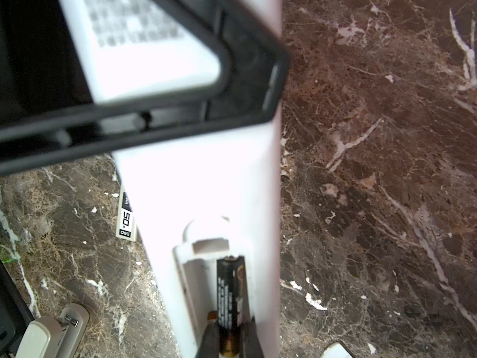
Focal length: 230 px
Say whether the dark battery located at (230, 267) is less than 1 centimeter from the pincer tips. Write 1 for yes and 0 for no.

0

